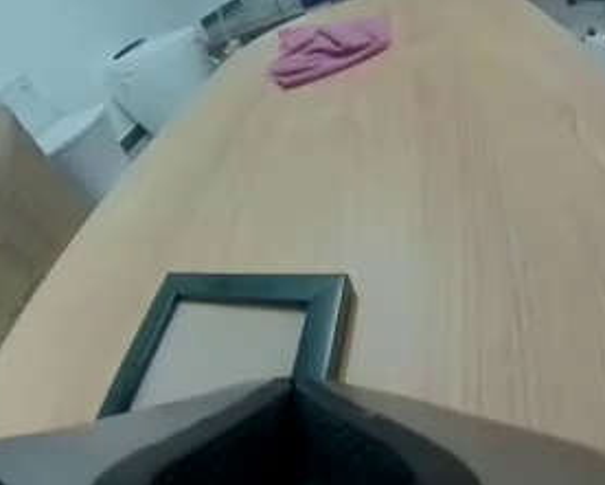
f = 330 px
> need distance pixel (198, 218) to pixel (14, 137)
Use mm. Number only.
777
> need distance pixel (318, 196) to pixel (430, 255)
Use mm. Number only.
83
> need distance pixel (207, 132) to pixel (147, 29)
Use mm. Number only.
2216
